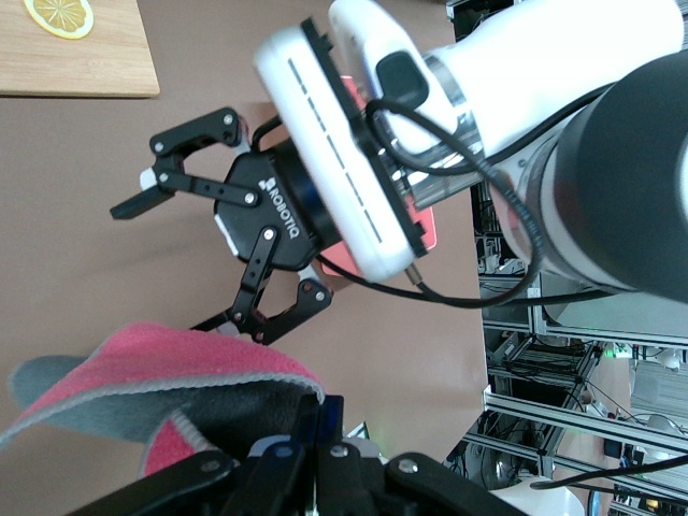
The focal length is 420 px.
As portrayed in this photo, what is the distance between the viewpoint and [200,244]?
58.0 centimetres

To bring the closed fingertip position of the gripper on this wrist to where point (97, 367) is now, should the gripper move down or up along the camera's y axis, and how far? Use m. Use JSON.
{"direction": "up", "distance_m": 0.020}

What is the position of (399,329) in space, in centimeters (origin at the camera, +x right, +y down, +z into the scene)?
(12.1, 15.6, 97.3)

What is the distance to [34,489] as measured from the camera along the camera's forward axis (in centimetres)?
43.5

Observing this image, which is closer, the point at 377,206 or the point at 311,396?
the point at 311,396

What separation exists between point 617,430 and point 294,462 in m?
1.518

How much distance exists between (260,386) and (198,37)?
22.39 inches

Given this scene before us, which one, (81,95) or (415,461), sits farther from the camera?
(81,95)

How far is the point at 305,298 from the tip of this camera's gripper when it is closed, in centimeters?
12.5

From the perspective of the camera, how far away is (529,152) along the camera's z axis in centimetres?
23.1

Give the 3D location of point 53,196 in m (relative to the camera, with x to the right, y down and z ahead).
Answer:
(-0.318, -0.072, 0.446)

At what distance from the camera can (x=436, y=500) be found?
0.316ft

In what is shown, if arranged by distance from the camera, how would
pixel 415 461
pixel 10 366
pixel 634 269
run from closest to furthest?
pixel 415 461
pixel 634 269
pixel 10 366

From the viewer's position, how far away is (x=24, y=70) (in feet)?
1.384

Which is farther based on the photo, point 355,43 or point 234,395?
point 355,43

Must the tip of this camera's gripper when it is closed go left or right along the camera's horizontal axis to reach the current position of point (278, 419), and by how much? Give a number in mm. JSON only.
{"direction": "left", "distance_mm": 19}

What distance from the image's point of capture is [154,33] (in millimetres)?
530

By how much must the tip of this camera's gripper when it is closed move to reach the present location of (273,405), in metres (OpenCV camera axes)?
(-0.021, -0.002, 0.011)

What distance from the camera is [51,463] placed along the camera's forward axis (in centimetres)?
44.5

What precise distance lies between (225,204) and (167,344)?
0.364 ft

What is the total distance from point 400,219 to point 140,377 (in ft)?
0.478

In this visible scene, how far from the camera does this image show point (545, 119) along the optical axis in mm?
228

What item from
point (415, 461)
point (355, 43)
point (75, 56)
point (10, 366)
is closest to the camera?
point (415, 461)

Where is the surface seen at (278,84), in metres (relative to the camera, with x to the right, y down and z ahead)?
(-0.036, -0.093, 0.216)

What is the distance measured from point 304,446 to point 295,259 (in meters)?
0.160

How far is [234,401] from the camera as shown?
176mm

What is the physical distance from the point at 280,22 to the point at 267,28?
0.112ft
